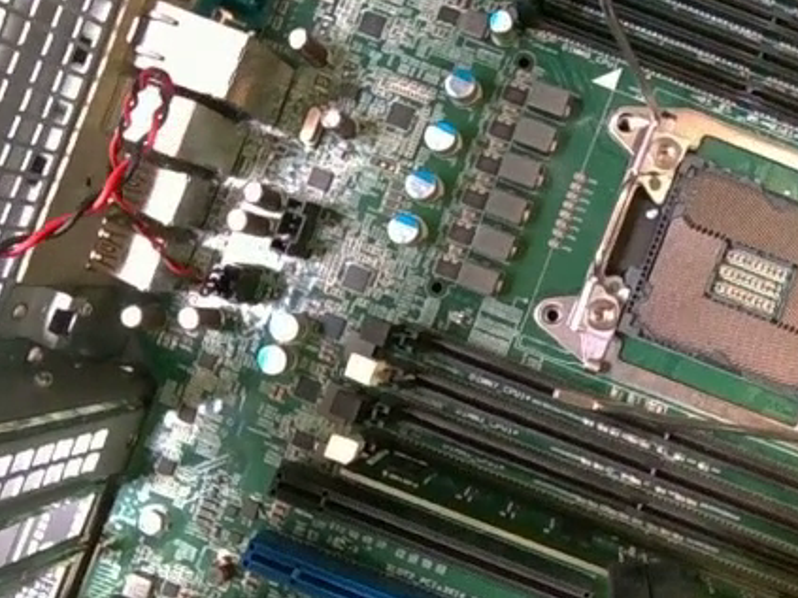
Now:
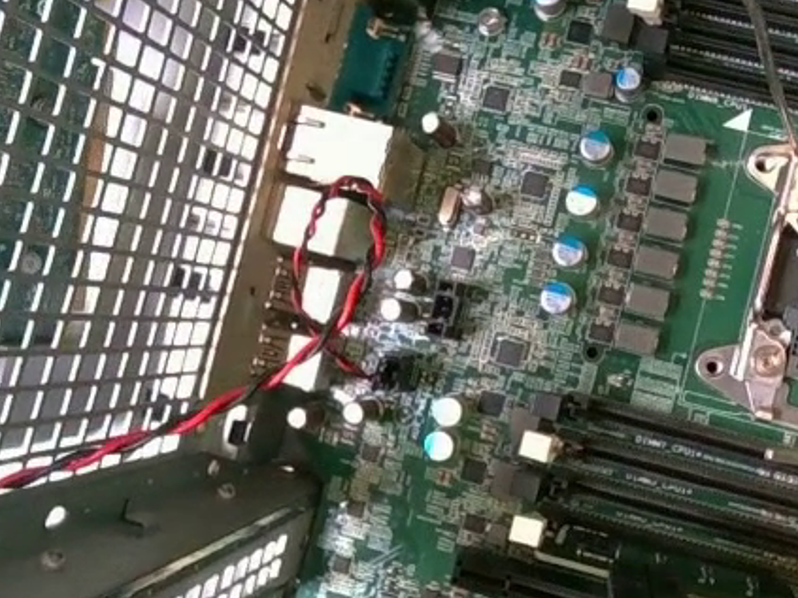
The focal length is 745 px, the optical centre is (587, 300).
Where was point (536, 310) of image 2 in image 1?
[386, 239]
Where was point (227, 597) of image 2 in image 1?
[23, 480]
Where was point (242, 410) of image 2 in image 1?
[66, 299]
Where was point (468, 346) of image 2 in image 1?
[316, 267]
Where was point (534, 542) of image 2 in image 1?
[346, 460]
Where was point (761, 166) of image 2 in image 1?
[624, 126]
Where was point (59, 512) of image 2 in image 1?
out of view
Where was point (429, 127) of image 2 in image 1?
[296, 43]
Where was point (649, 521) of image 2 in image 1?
[474, 457]
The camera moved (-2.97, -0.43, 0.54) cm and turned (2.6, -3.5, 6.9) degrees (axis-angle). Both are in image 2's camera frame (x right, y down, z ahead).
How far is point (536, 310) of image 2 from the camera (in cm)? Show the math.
Same point in image 1: (386, 239)
Lens distortion: small
Corrected for the turn = (386, 239) rotated by (-2.6, 3.5, -6.9) degrees = (431, 295)
Disparity in x = 431 - 536 = -105 px
Pixels from centre = 431 - 587 = -156 px
Depth = (focal length * move right - pixels from centre * move ahead) / disparity = (745 * (-2.97) - (-156) * 0.54) / (-105) = (-2212.65 - (-84.24)) / (-105) = -2128.41 / (-105) = 20.3 cm
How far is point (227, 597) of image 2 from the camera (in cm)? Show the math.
Same point in image 1: (23, 480)
Lens distortion: too large to triangulate
Depth: about 16.6 cm
